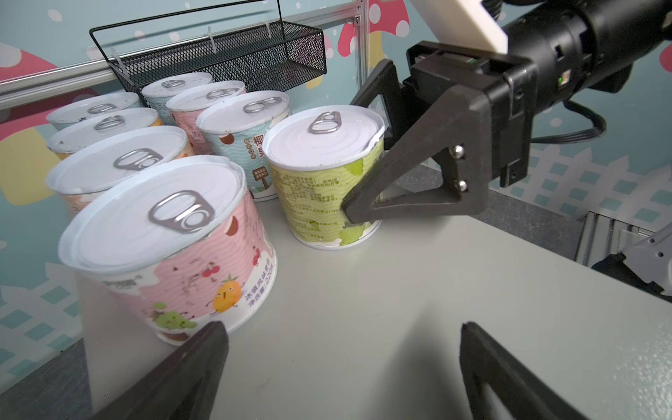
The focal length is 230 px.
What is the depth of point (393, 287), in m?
0.13
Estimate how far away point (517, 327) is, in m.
0.11
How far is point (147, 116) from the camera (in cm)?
20.7
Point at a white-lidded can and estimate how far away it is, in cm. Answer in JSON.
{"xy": [162, 89], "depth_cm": 26.7}
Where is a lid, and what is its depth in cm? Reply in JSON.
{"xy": [320, 139], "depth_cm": 13.9}
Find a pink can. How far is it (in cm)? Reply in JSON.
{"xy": [187, 104], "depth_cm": 22.1}
